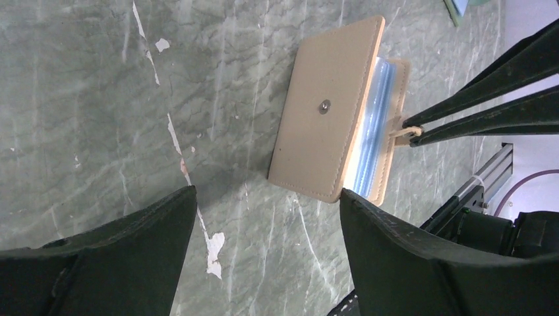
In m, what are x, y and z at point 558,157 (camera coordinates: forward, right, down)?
(0.542, 0.537, -0.004)

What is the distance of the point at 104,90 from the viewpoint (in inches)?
5.57

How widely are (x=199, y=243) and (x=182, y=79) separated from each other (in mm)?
102

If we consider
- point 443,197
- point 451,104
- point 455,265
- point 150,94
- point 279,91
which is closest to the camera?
point 455,265

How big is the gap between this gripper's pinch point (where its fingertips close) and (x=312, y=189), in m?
0.030

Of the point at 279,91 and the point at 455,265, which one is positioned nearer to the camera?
the point at 455,265

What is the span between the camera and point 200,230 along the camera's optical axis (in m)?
0.182

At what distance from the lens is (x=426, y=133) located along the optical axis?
0.142 metres

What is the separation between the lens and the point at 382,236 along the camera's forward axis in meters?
0.088

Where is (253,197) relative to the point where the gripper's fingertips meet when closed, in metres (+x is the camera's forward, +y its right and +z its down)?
(0.055, -0.012, 0.010)

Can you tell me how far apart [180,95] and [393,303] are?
14.6 cm

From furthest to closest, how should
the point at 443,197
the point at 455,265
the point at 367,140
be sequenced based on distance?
the point at 443,197, the point at 367,140, the point at 455,265

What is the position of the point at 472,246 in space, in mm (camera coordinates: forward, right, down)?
(398, 274, 123)

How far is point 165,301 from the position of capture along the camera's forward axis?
0.362 ft

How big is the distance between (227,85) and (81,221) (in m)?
0.110

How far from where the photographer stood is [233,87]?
185 millimetres

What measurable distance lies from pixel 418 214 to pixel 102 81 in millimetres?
368

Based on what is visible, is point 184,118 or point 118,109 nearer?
point 118,109

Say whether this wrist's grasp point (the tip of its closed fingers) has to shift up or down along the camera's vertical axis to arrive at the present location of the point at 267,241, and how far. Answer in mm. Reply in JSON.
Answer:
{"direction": "down", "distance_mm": 45}

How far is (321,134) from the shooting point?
0.171 metres

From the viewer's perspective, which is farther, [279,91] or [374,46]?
[279,91]

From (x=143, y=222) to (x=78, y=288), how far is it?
0.109ft

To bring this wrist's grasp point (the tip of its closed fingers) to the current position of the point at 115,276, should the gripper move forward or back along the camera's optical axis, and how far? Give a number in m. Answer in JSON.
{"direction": "back", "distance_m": 0.073}

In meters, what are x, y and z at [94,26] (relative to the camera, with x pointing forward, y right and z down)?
(0.136, -0.089, -0.064)

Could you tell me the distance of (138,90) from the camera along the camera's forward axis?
0.151 m

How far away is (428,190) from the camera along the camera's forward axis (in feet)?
1.227

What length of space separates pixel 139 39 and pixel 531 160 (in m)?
0.733
